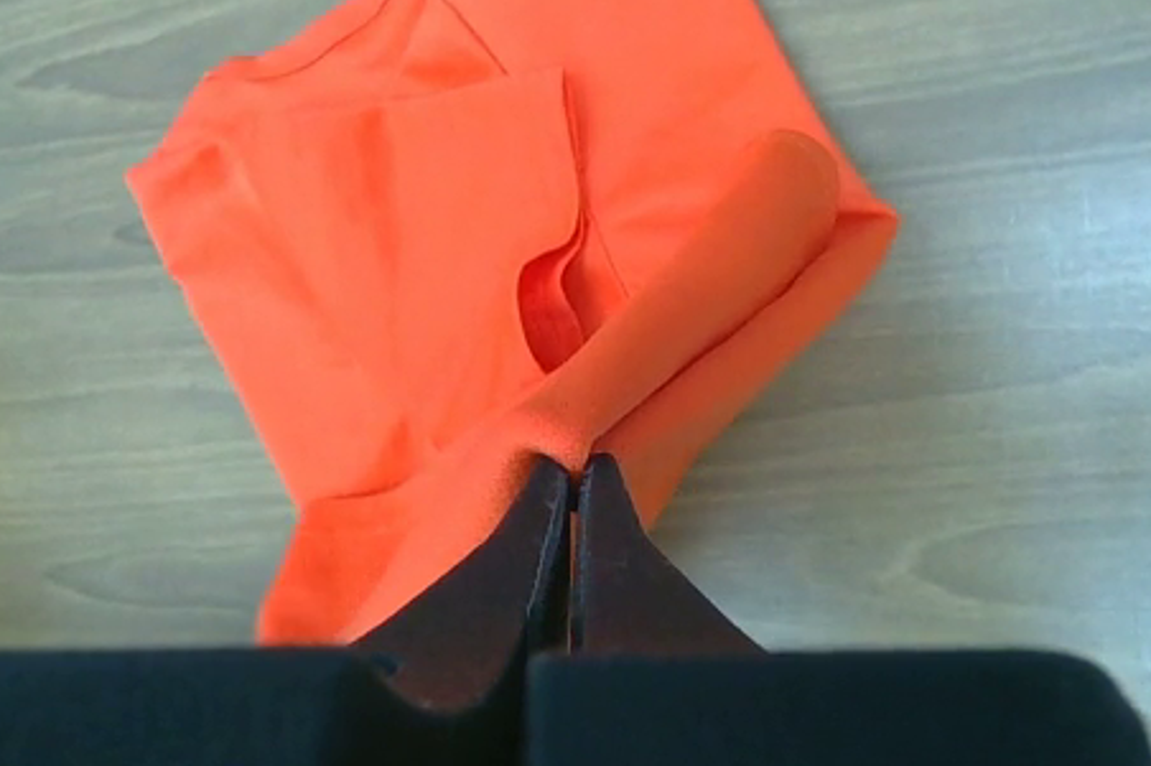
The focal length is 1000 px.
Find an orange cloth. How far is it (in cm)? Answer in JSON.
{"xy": [536, 207], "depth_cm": 35.6}
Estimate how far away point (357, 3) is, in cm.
38.1
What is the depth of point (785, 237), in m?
0.290
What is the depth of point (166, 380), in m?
0.421
